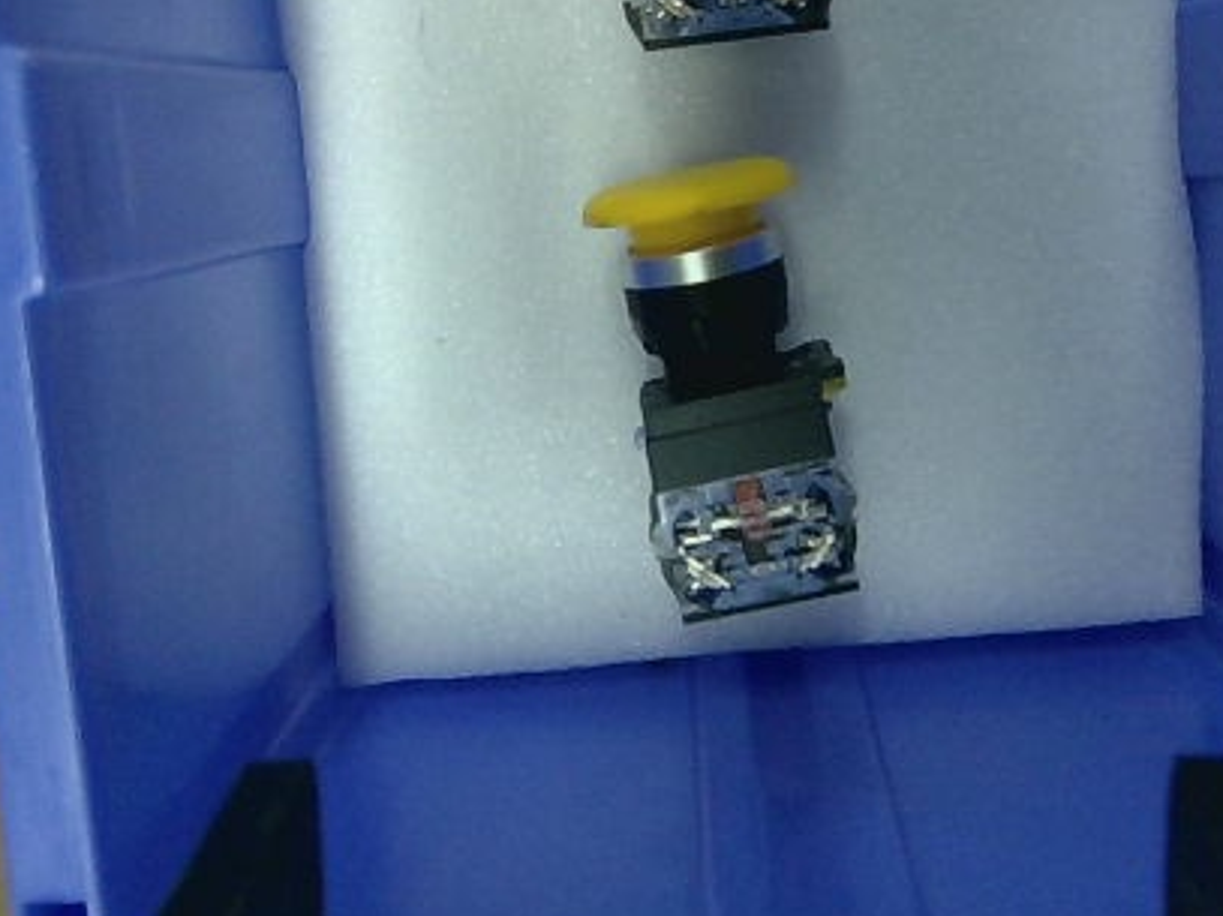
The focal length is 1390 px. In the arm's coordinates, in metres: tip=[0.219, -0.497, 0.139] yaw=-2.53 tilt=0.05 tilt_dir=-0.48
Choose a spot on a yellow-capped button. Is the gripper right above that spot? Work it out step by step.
Yellow-capped button: pixel (689, 208)
Going straight down, the gripper lands at: (734, 581)
Error right in the picture ~ -0.006 m
Error up in the picture ~ 0.066 m
Picture right, in the arm's axes = (cos(yaw), sin(yaw)) = (cos(-2.53), sin(-2.53)) = (-0.819, -0.574)
Picture up, in the arm's axes = (-sin(yaw), cos(yaw)) = (0.574, -0.819)
Move = error right * picture right + error up * picture up = -0.006 * (-0.819, -0.574) + 0.066 * (0.574, -0.819) = (0.043, -0.051) m
Goal = tip + move = (0.219, -0.497) + (0.043, -0.051) = (0.262, -0.548) m
Distance to move = sqrt(0.043**2 + (-0.051)**2) = 0.067 m
Lined up (within 0.02 m)? 0.067 >= 0.02, so no
